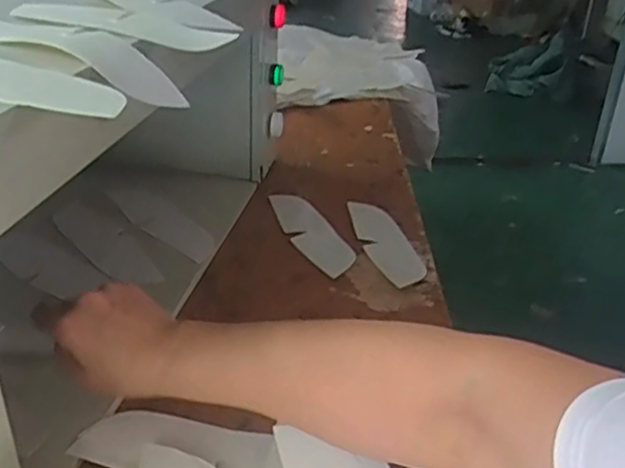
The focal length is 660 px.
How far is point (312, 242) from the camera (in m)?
0.81
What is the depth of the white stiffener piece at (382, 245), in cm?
80.1
